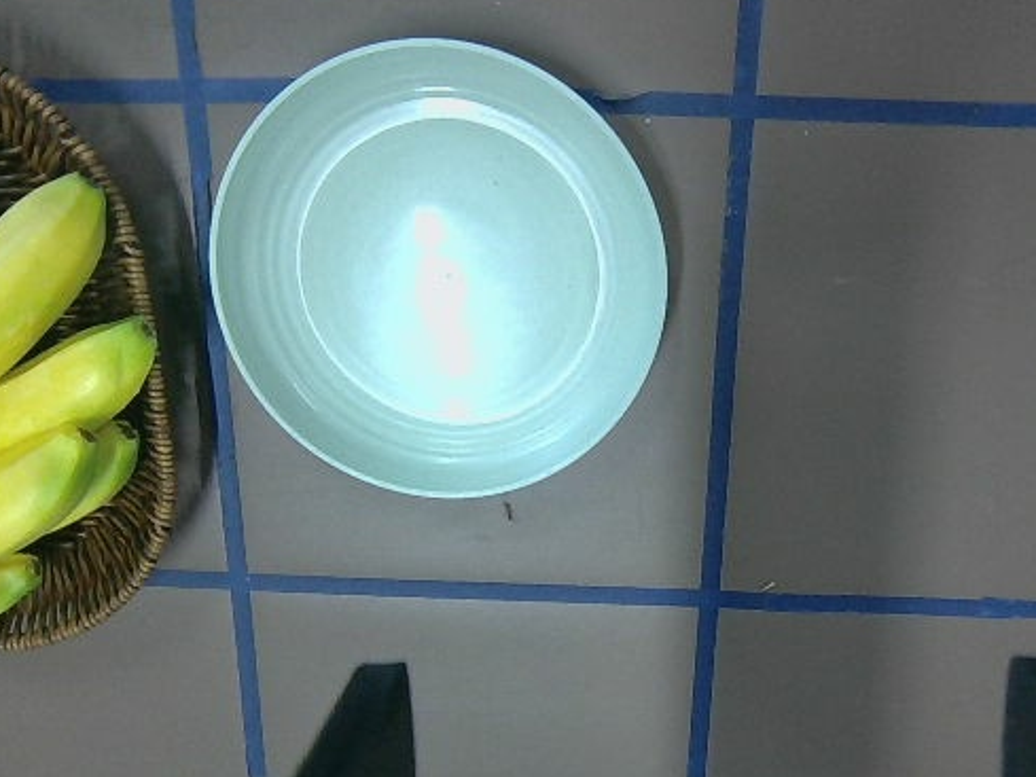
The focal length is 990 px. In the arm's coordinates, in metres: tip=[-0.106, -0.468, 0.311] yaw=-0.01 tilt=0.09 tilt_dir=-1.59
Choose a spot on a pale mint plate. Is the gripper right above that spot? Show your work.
Pale mint plate: pixel (437, 250)
Where the gripper would land: (675, 326)
Offset right in the image ≈ -0.106 m
Offset up in the image ≈ 0.036 m
Image right, in the arm's axes = (cos(yaw), sin(yaw)) = (cos(-0.01), sin(-0.01)) = (1.000, -0.010)
Image up, in the arm's axes = (-sin(yaw), cos(yaw)) = (0.010, 1.000)
Move = offset right × image right + offset up × image up = -0.106 × (1.000, -0.010) + 0.036 × (0.010, 1.000) = (-0.106, 0.037) m
New position = tip + move = (-0.106, -0.468) + (-0.106, 0.037) = (-0.212, -0.431) m
Length of the move = √((-0.106)² + 0.037²) = 0.112 m
Lined up (within 0.02 m)? 0.112 ≥ 0.02, so no
